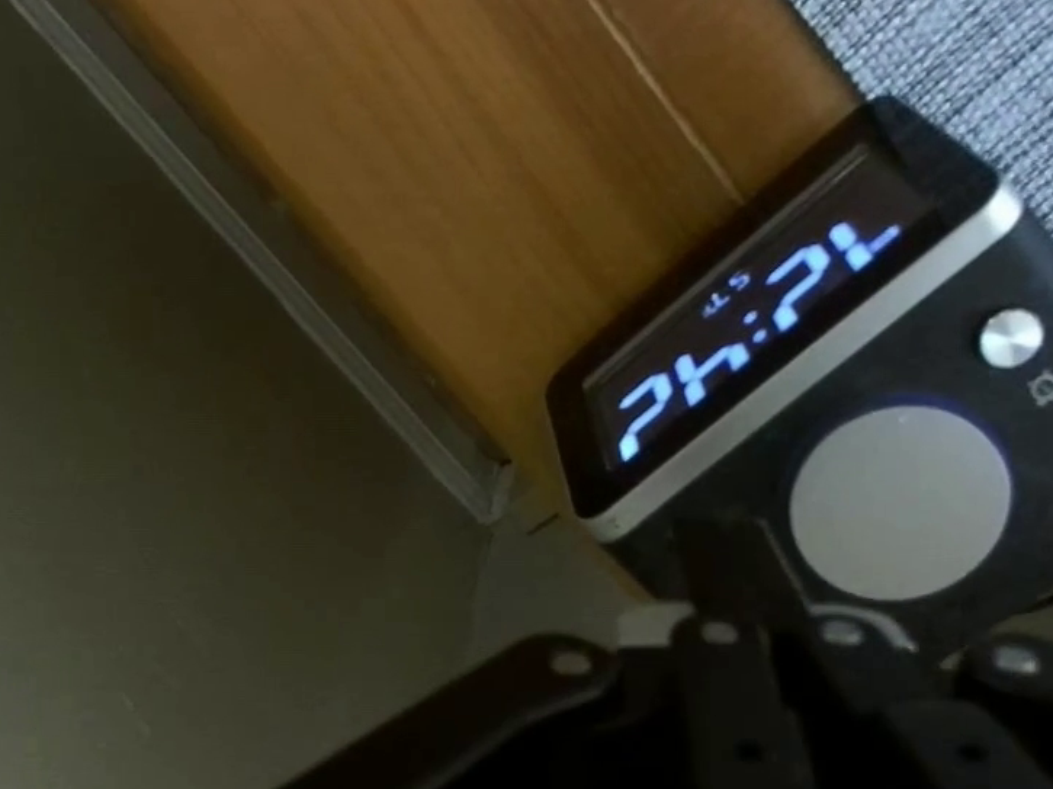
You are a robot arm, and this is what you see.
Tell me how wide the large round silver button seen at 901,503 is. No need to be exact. The large round silver button seen at 901,503 is approximately 39 mm in width.
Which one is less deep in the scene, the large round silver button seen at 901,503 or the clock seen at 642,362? The nearer to the camera, of the large round silver button seen at 901,503 and the clock seen at 642,362, is the large round silver button.
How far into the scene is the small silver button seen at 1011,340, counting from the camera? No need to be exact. The depth at the small silver button seen at 1011,340 is 184 mm.
